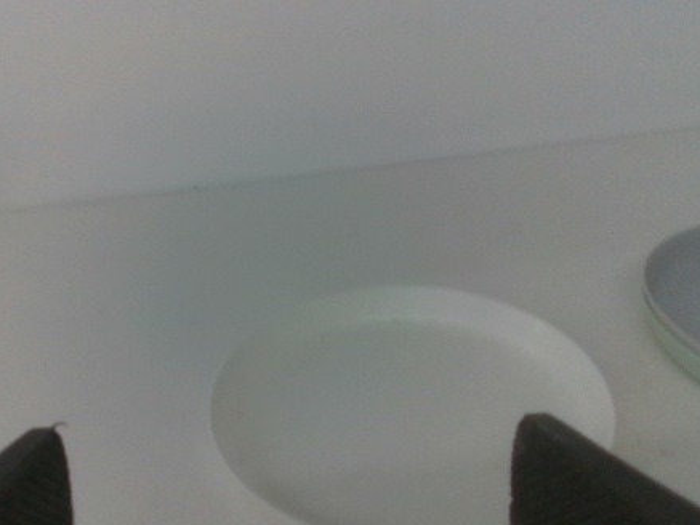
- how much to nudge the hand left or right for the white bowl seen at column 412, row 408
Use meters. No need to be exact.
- Right 0.07 meters
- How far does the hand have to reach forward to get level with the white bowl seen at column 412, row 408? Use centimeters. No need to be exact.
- 20 centimeters
